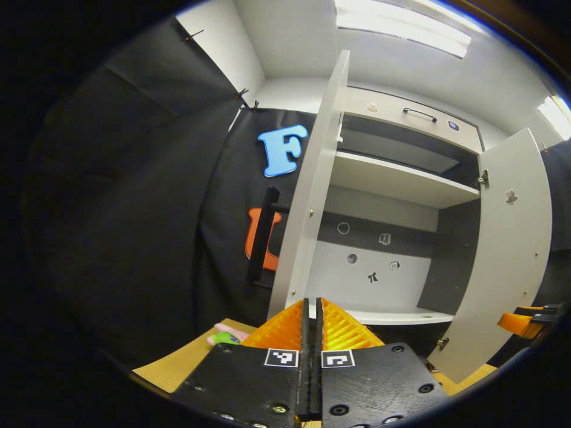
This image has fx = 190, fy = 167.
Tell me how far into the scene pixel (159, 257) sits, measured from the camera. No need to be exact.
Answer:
Estimated at 22 in.
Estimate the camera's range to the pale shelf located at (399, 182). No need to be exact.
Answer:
Approximately 18 in.
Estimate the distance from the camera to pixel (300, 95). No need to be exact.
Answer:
Its depth is about 59 in.
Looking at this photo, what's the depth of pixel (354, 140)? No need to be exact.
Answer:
I'd say 22 in.
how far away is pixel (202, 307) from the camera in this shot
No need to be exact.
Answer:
It's about 30 in away.
